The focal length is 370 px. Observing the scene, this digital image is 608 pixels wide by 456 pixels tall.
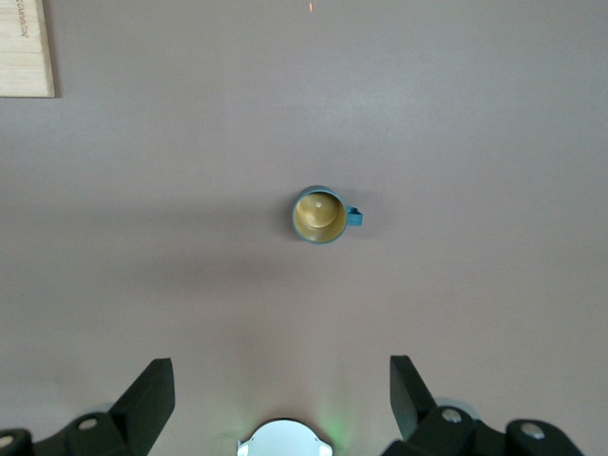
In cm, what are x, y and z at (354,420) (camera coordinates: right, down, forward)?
(9.5, 37.7, 72.1)

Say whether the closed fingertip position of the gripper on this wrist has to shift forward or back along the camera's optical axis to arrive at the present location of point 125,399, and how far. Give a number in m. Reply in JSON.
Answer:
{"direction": "back", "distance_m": 0.046}

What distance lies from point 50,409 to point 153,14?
2.504 feet

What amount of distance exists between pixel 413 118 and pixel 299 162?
0.20m

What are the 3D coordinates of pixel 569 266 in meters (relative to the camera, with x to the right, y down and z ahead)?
(0.466, 0.065, 0.645)

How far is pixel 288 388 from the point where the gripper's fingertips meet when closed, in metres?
0.60

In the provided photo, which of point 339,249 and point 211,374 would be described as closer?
point 339,249

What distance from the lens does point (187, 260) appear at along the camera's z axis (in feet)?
2.15

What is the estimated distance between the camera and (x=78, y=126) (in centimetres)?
60.6

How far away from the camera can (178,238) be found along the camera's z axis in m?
0.65

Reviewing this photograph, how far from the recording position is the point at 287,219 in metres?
0.64

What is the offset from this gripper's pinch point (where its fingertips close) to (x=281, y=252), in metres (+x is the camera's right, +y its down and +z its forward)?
(-0.033, -0.020, 0.484)

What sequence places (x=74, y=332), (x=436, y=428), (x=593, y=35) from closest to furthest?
(x=436, y=428), (x=593, y=35), (x=74, y=332)

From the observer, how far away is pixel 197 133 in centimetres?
60.6

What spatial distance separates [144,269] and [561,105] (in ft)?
2.48

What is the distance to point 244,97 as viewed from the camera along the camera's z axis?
23.30 inches

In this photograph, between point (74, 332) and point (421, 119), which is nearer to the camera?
point (421, 119)

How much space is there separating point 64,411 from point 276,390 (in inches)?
16.94

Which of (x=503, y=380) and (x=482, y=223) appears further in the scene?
(x=503, y=380)

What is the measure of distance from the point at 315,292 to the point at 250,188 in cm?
21.7

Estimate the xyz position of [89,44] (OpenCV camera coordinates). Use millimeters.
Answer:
(-344, -295, 578)

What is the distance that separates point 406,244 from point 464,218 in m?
0.11

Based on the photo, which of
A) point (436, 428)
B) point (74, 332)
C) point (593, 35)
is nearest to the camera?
point (436, 428)

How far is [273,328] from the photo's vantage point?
68.0 centimetres

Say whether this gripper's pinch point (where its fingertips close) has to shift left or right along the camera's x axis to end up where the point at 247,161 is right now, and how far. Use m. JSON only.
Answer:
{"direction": "left", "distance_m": 0.088}

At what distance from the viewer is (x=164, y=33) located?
57.3cm

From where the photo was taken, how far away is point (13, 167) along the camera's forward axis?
62.2 cm
